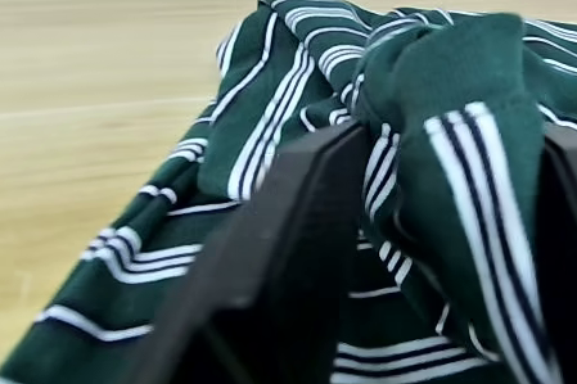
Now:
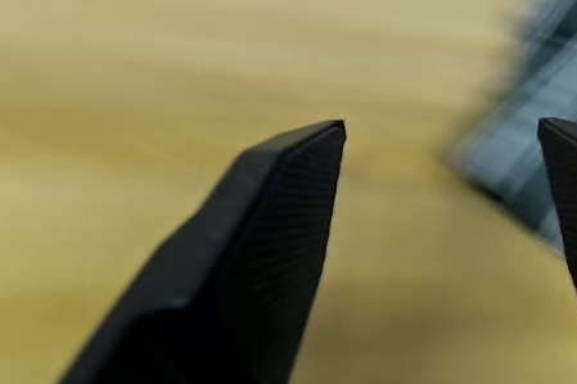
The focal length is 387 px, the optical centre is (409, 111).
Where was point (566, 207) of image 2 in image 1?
on the gripper
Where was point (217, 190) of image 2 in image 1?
on the gripper
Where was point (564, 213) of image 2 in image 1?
on the gripper
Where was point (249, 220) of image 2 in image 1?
on the gripper
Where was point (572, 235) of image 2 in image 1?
on the gripper
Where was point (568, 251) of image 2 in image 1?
on the gripper
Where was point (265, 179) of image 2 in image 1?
on the gripper
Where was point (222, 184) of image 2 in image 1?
on the gripper
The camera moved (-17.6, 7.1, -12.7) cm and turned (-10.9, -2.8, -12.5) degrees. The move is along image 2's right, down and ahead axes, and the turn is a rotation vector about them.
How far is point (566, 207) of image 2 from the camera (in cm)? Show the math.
In image 1: it moves with the camera, so can't triangulate
Estimated depth: about 8.7 cm
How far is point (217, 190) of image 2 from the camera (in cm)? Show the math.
In image 1: it moves with the camera, so can't triangulate
Estimated depth: about 6.2 cm
